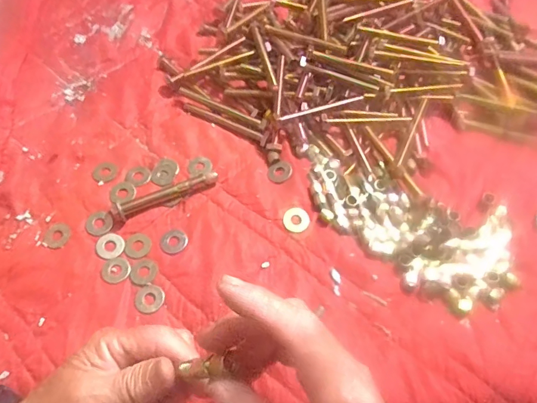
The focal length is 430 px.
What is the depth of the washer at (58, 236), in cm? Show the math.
Endpoints: (43, 236), (70, 236)
Actual span ~ 2.4 cm
Apparent span = 70 - 43 = 27 px
Depth = focal length * actual span / apparent span = 430 * 2.4 / 27 = 38.2 cm
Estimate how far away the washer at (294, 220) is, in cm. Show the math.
Endpoints: (282, 220), (310, 220)
Actual span ~ 2.7 cm
Apparent span = 310 - 282 = 28 px
Depth = focal length * actual span / apparent span = 430 * 2.7 / 28 = 41.5 cm
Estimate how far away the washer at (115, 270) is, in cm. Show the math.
Endpoints: (101, 270), (130, 270)
Actual span ~ 2.6 cm
Apparent span = 130 - 101 = 29 px
Depth = focal length * actual span / apparent span = 430 * 2.6 / 29 = 38.6 cm
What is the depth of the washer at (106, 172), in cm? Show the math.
Endpoints: (92, 173), (117, 172)
Actual span ~ 2.5 cm
Apparent span = sqrt((117 - 92)**2 + (173 - 172)**2) = 25 px
Depth = focal length * actual span / apparent span = 430 * 2.5 / 25 = 43.0 cm
